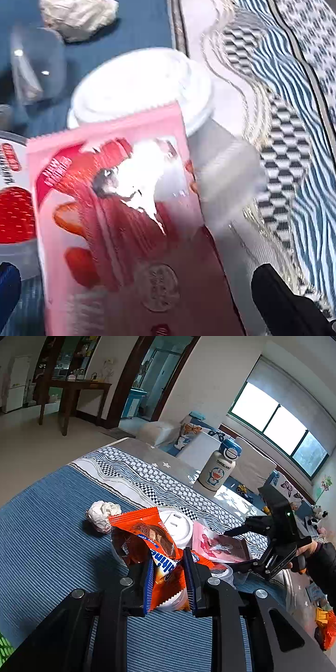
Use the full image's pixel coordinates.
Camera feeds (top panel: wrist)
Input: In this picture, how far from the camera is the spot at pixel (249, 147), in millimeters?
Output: Approximately 134 mm
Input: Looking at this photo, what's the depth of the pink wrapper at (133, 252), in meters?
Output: Approximately 0.103 m
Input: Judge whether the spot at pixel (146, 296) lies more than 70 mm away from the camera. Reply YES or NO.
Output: YES
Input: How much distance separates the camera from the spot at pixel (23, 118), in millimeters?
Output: Approximately 197 mm
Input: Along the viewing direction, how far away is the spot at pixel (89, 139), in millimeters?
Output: Approximately 123 mm
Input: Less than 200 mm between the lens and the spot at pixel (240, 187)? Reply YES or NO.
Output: YES
